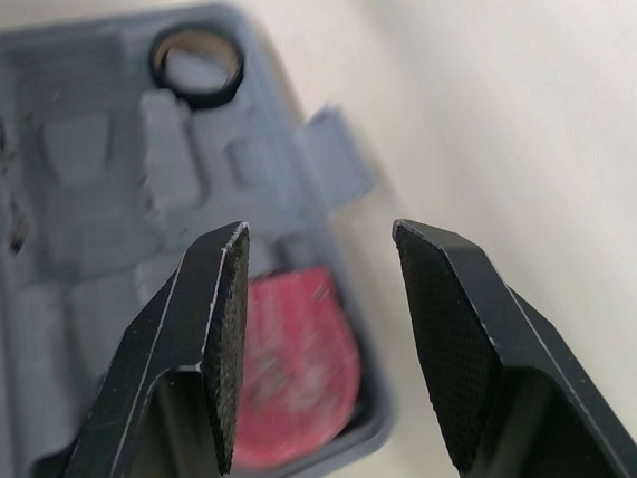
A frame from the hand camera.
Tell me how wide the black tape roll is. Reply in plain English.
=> Probably around 1.6 inches.
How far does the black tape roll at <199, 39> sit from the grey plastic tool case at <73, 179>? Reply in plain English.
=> They're about 3.3 inches apart.
